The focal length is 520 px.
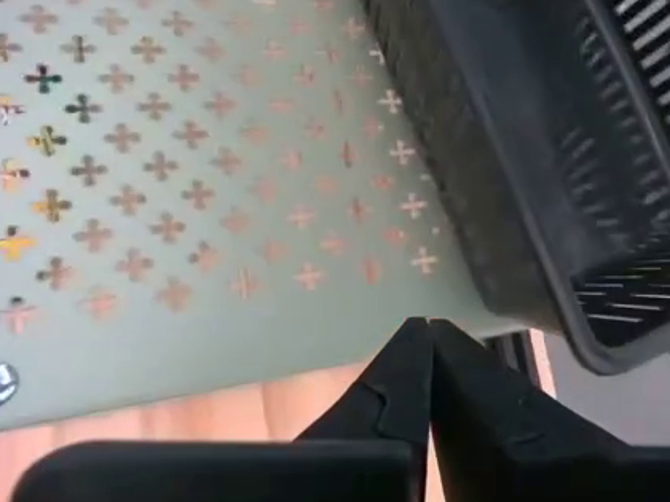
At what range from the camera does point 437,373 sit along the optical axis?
0.272ft

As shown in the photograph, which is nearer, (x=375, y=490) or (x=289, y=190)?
(x=375, y=490)

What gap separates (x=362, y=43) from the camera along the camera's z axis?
148mm

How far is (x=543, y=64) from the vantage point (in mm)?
163

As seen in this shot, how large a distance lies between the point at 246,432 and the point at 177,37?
0.192 m

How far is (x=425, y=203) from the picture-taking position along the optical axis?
14.1cm

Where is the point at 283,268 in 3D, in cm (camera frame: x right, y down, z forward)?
(-1.2, 0.4, 12.9)

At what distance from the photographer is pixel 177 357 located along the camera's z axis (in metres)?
0.119

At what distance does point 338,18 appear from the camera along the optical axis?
14.8 centimetres

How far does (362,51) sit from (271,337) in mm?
83

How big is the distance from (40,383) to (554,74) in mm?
165

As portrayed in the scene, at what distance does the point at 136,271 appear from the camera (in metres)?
0.122

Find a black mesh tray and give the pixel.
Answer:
(646, 136)

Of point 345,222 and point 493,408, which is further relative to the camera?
point 345,222

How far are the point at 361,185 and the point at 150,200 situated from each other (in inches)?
2.03

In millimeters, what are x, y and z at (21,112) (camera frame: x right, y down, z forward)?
(-70, -31, 124)

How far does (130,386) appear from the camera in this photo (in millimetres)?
116

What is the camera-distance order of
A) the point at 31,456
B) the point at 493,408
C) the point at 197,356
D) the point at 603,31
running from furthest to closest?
the point at 31,456, the point at 603,31, the point at 197,356, the point at 493,408
